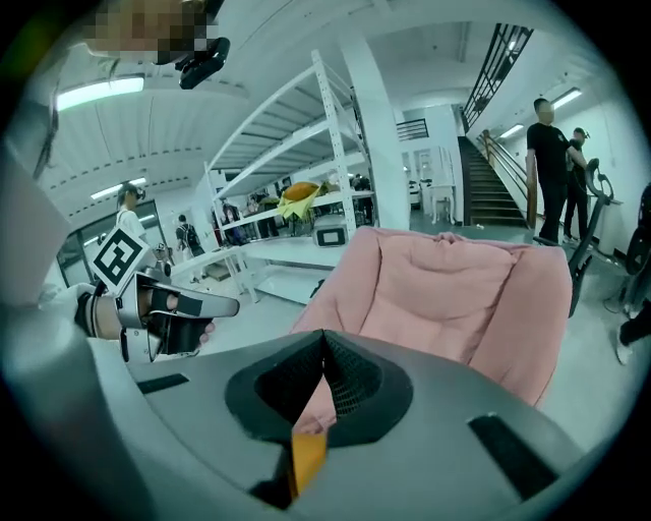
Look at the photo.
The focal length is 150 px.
Looking at the chair at pixel (448,295) and point (267,329), what sits nearer the lens is the chair at pixel (448,295).
Point (267,329) and the chair at pixel (448,295) sit about 150.9 centimeters from each other.
Taking depth into account, point (239,296) and point (440,205) are 378.6 centimeters apart.
